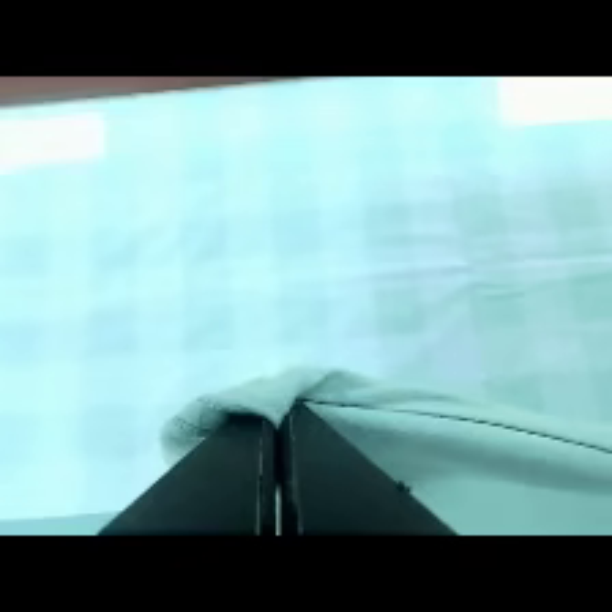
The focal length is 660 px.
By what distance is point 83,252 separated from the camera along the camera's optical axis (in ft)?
1.850

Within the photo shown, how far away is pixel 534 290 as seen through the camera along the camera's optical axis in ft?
1.736

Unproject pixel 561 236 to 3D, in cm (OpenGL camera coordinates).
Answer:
(22.7, 6.6, -54.0)

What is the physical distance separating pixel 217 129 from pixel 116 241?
5.37 inches

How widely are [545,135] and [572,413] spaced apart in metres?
0.242

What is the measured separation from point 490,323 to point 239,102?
29.7 centimetres

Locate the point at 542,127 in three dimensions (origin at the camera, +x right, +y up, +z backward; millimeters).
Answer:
(224, 165, -571)

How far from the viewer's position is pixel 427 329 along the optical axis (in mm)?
526

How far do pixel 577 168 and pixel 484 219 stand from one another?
9.4 cm

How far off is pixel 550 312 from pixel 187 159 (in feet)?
1.096

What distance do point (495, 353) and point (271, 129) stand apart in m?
0.275

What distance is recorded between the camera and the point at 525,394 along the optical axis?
19.79 inches

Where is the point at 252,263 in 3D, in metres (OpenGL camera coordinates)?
(-0.027, 0.044, -0.551)

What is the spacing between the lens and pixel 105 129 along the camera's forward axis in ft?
1.965

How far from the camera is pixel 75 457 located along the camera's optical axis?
0.509m

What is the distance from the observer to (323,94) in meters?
0.595

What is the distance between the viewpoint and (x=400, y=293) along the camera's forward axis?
1.760 ft

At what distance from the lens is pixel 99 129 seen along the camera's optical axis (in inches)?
23.60
